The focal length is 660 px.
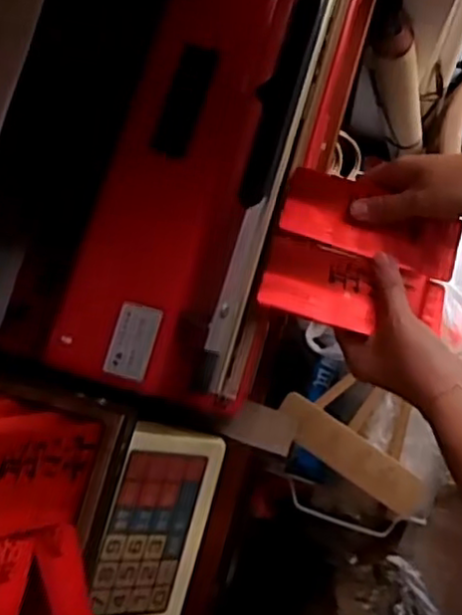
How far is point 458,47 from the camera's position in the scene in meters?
0.881

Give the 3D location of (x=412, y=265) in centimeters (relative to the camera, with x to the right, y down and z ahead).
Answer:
(13.7, -3.2, 49.0)

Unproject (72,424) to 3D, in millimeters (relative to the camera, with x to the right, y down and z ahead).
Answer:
(-88, 62, 404)

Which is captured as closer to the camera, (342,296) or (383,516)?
(342,296)

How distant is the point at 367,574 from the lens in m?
1.074

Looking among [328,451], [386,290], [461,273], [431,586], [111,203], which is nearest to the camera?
[386,290]

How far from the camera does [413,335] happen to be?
1.515 ft

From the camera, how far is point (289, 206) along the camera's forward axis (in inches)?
19.42

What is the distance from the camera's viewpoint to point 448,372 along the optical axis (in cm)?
44.5

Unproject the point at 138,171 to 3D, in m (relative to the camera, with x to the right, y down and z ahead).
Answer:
(-0.072, -0.108, 0.519)

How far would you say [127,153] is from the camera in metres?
0.533

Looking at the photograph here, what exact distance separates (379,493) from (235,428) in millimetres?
190

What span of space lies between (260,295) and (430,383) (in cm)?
13.6

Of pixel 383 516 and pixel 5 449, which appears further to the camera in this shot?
pixel 383 516

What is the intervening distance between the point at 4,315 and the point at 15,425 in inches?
8.22

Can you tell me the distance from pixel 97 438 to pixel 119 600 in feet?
0.527

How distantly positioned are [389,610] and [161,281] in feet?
2.427

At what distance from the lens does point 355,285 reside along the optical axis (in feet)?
1.624

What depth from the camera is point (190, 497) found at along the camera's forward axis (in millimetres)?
534

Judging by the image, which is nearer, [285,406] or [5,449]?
[5,449]

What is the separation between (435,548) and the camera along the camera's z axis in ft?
4.053

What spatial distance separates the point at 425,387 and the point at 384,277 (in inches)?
3.30

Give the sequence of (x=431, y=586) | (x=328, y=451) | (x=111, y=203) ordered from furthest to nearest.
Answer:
(x=431, y=586), (x=328, y=451), (x=111, y=203)
